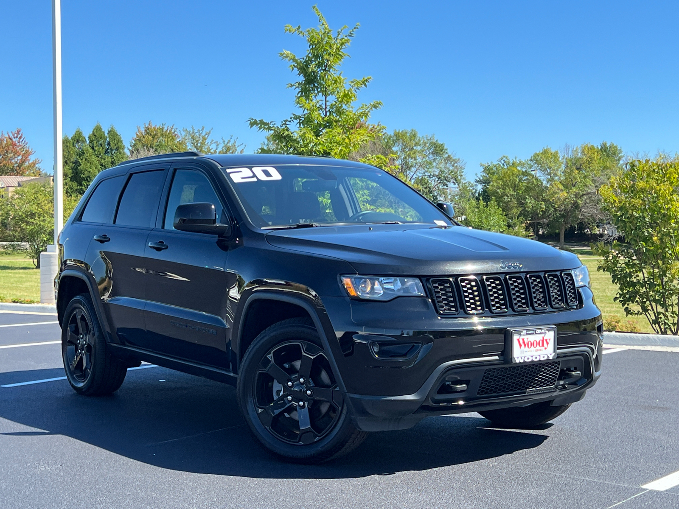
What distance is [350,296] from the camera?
14.1 feet

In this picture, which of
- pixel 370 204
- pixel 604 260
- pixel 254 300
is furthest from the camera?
pixel 604 260

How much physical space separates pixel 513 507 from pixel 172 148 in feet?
193

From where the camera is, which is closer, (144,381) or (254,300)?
(254,300)

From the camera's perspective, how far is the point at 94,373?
6.71 meters

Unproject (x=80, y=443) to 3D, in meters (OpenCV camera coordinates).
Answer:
(-1.72, 1.26, 5.33)

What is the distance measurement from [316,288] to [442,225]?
162 cm

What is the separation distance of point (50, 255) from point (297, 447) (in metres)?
13.0

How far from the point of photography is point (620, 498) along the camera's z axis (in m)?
4.08

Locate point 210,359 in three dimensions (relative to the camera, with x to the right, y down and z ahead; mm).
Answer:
(-854, 696, 5312)

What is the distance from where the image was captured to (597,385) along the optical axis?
7207 millimetres

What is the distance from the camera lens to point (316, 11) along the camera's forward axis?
16.2 metres

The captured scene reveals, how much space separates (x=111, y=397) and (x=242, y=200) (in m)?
2.65

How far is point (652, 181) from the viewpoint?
1071cm

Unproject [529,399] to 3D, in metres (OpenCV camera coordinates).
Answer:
(1.07, 0.81, 4.50)

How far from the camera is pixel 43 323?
13227mm

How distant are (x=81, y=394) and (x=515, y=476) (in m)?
4.10

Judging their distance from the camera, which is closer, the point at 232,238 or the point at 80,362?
the point at 232,238

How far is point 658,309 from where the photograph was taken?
15328 millimetres

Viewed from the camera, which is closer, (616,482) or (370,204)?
(616,482)

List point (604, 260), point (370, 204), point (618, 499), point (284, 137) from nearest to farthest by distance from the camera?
point (618, 499) → point (370, 204) → point (604, 260) → point (284, 137)

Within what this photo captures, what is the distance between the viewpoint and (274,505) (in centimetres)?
401

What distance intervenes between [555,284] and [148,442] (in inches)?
112
